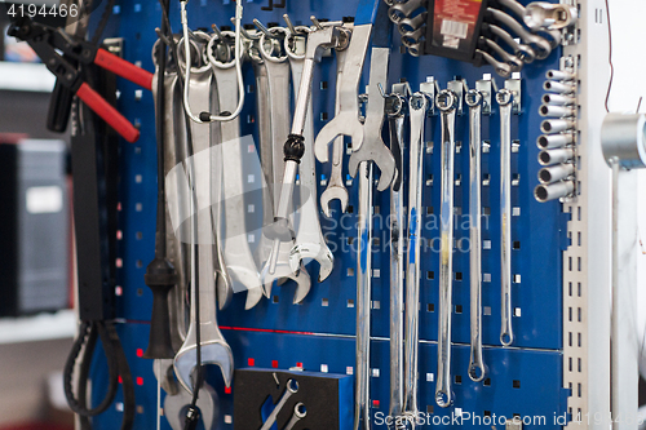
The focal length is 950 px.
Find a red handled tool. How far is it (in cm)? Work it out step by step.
Location: (72, 75)
Edge pixels: (18, 20), (138, 131)
Apparent size = √((138 - 18)² + (131 - 20)²) = 163 px
True size ≈ 22.5 cm
Distance from the camera = focal length · true size / apparent size = 950 · 22.5 / 163 = 131.1 cm
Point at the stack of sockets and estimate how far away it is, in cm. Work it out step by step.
Location: (557, 137)
Edge pixels: (553, 199), (561, 71)
Apparent size = √((561 - 553)² + (199 - 71)²) = 128 px
True size ≈ 14.9 cm
Distance from the camera = focal length · true size / apparent size = 950 · 14.9 / 128 = 110.6 cm
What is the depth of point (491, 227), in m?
1.181
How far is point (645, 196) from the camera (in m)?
1.359
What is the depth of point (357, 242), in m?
1.237
